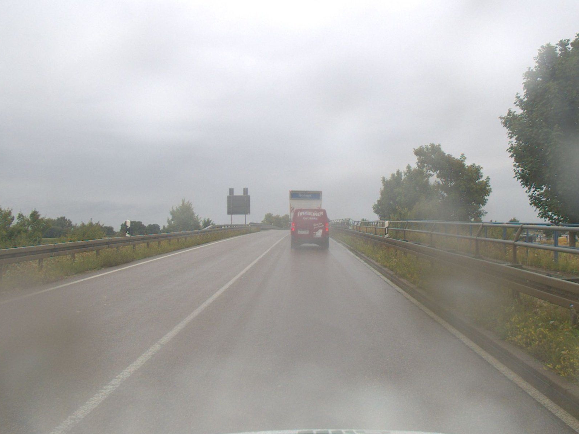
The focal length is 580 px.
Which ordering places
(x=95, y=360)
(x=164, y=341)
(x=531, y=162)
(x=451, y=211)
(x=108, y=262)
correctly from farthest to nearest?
(x=451, y=211) > (x=531, y=162) > (x=108, y=262) > (x=164, y=341) > (x=95, y=360)

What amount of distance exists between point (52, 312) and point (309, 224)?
18.7 metres

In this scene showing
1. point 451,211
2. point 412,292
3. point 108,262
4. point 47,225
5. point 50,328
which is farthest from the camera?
point 451,211

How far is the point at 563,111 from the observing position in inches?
732

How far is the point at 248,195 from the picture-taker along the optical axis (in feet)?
253

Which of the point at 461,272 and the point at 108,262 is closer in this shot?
the point at 461,272

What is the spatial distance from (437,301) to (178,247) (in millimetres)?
19497

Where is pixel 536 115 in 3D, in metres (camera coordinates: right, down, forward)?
(8.41, -3.31, 19.58)

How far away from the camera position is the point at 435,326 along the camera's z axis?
8.18 metres

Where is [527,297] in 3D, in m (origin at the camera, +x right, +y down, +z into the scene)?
(3.66, 1.18, 8.86)

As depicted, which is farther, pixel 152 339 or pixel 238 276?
pixel 238 276

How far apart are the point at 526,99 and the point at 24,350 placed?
18.4 metres

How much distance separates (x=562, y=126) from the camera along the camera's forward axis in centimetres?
1895

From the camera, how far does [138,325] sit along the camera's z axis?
818 cm

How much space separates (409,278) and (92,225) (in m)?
17.8

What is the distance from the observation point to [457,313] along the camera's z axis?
8.83m

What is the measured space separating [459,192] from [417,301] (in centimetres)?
2742

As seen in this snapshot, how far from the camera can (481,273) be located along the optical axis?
383 inches

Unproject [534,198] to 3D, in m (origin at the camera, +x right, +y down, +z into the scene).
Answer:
(8.71, -0.64, 20.44)

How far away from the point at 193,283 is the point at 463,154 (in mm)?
27441

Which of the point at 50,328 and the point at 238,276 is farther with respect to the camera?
the point at 238,276

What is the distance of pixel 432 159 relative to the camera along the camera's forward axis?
36.9 m

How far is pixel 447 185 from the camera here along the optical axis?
37157 mm
